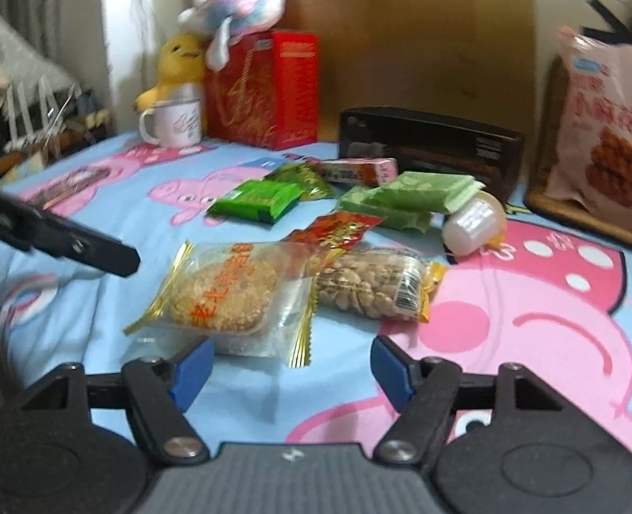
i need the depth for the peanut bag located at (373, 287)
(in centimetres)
Approximately 21.1 centimetres.
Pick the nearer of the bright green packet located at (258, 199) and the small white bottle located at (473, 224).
The small white bottle.
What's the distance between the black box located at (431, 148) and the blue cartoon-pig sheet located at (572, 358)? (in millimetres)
approx 248 millimetres
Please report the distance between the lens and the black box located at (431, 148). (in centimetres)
Close to 34.9 centimetres.
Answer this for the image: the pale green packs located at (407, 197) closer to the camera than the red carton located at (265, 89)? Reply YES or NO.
YES
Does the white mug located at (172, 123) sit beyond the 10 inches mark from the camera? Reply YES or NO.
YES
